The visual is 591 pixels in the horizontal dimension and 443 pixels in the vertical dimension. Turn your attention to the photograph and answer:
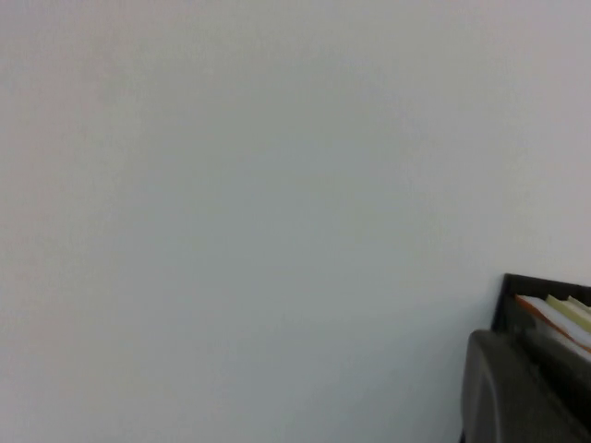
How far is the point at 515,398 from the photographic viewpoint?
8.6 centimetres

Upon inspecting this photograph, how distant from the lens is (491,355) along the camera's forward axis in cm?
10.1

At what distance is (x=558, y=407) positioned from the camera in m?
0.085

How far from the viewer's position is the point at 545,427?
79mm

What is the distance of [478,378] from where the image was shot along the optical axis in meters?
0.107

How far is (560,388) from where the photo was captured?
0.093 m

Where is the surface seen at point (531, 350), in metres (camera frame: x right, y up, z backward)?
(0.042, -0.022, -0.101)

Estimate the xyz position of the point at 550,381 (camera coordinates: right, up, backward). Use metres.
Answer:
(0.042, -0.026, -0.094)

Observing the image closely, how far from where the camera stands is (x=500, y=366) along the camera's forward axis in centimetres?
9.7

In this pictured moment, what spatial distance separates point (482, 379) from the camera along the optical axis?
103 mm

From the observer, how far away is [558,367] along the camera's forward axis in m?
0.096
